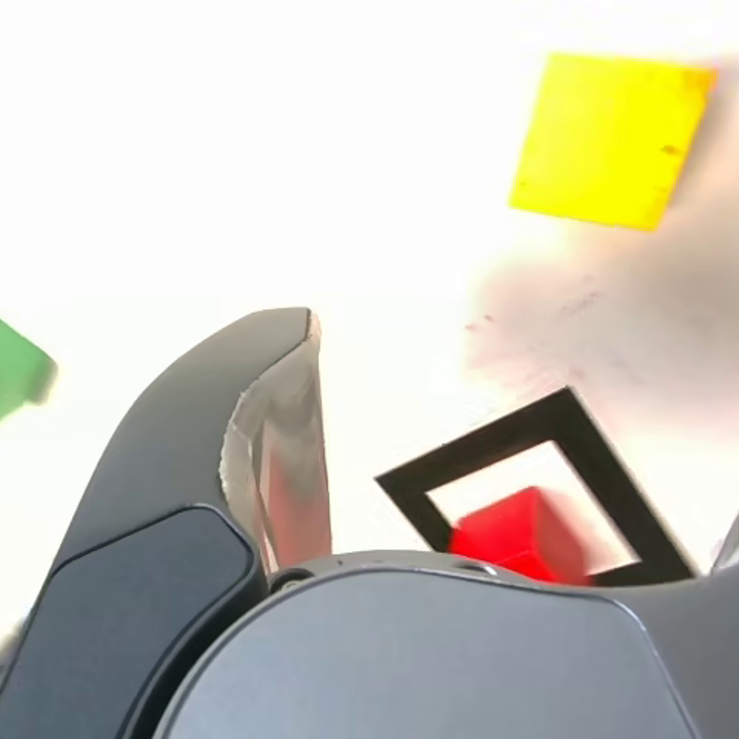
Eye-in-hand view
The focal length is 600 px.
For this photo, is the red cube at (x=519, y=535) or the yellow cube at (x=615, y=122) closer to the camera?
The yellow cube, I think.
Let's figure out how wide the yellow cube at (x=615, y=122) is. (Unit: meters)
I'd put it at 0.04 meters.
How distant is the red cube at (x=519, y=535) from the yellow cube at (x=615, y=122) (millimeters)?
Somewhere around 153 millimeters.
